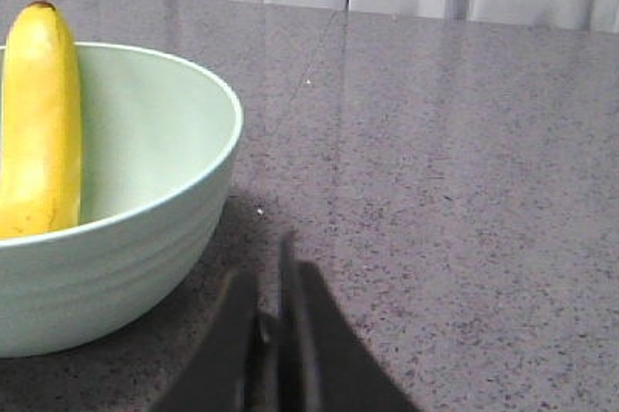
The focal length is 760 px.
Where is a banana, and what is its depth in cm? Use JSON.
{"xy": [37, 198], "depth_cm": 36.6}
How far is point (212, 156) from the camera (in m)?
0.384
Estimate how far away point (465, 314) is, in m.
0.376
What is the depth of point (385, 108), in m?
0.590
